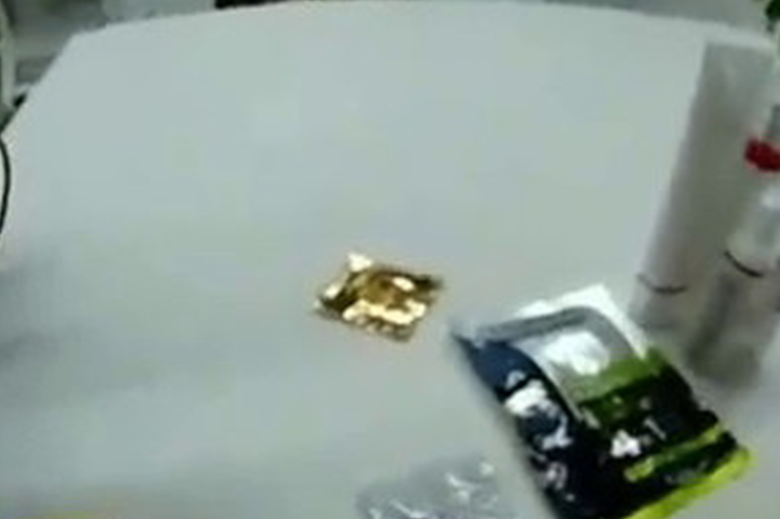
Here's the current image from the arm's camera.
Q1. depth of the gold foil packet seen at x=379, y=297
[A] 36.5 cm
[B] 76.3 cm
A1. [A] 36.5 cm

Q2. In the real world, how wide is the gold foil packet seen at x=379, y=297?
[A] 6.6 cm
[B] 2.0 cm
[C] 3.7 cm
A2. [A] 6.6 cm

